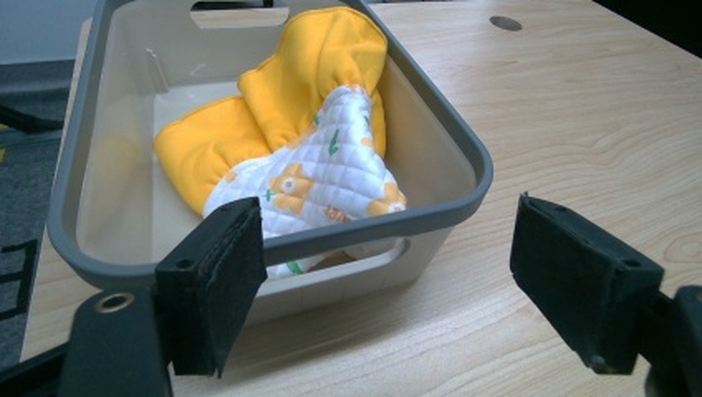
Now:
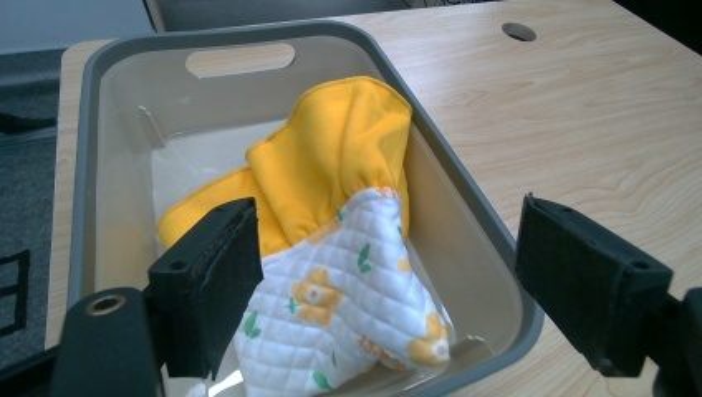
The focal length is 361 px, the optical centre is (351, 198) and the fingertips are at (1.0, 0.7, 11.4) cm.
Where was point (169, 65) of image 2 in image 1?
[175, 10]
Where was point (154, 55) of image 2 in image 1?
[162, 1]
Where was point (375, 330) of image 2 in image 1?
[339, 197]
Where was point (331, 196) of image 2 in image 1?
[310, 103]
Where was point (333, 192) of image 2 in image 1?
[311, 99]
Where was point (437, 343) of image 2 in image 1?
[394, 204]
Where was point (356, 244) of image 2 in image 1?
[328, 135]
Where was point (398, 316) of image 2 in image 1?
[359, 182]
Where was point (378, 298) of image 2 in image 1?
[342, 170]
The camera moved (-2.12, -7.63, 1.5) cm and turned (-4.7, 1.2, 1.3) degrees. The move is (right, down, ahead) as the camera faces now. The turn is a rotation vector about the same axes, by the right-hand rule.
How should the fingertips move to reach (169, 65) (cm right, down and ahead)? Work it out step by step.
In image 1: (175, 10)
Lens distortion: small
Without the rotation = (175, 10) rotated by (4.7, -1.2, -1.3) degrees = (152, -27)
Disparity in y = -27 - 65 = -92 px
Pixels from centre = -27 - 198 = -225 px
Depth = (focal length * move down - pixels from centre * move ahead) / disparity = (361 * (-7.63) - (-225) * 1.5) / (-92) = (-2754.43 - (-337.5)) / (-92) = -2416.93 / (-92) = 26.3 cm
Right of the camera ~ -13.4 cm
Down from the camera ~ -9.8 cm
From the fingertips = (right, down, depth) - fingertips = (-13.4, -9.8, 26.3) - (1.0, 0.7, 11.4) = (-14.4, -10.5, 14.9) cm
Between the fingers? no
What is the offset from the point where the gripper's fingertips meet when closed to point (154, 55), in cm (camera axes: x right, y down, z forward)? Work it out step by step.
In image 1: (162, 1)
Lens distortion: small
Without the rotation = (162, 1) rotated by (4.7, -1.2, -1.3) degrees = (137, -37)
Disparity in y = -37 - 55 = -92 px
Pixels from centre = -37 - 198 = -235 px
Depth = (focal length * move down - pixels from centre * move ahead) / disparity = (361 * (-7.63) - (-235) * 1.5) / (-92) = (-2754.43 - (-352.5)) / (-92) = -2401.93 / (-92) = 26.1 cm
Right of the camera ~ -14.4 cm
Down from the camera ~ -10.5 cm
From the fingertips = (right, down, depth) - fingertips = (-14.4, -10.5, 26.1) - (1.0, 0.7, 11.4) = (-15.4, -11.2, 14.7) cm
Between the fingers? no
